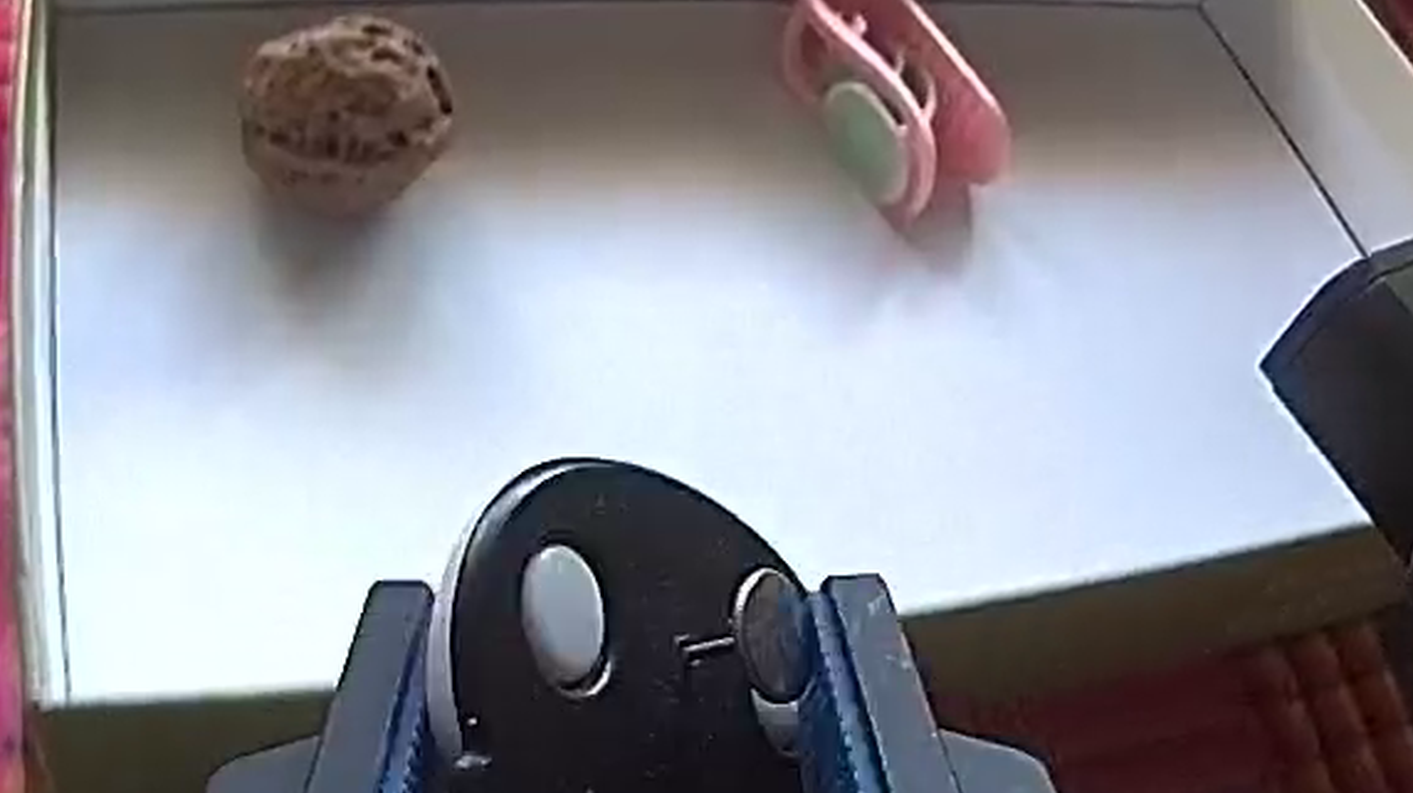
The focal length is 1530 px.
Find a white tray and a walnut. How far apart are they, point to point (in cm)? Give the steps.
White tray: pixel (1011, 413), depth ~ 23.2 cm
Walnut: pixel (339, 112), depth ~ 21.3 cm
Gap across the image ~ 11.1 cm
Depth gap = 23.2 - 21.3 = 1.9 cm
Total distance = sqrt(gap across the image**2 + depth gap**2) = sqrt(11.1**2 + 1.9**2) = 11.3 cm
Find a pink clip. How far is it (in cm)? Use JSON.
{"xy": [900, 102], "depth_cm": 25.0}
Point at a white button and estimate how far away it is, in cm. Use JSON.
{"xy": [559, 591], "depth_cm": 10.9}
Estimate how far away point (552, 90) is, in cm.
25.8
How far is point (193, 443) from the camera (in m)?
0.199
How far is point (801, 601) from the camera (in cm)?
11.8
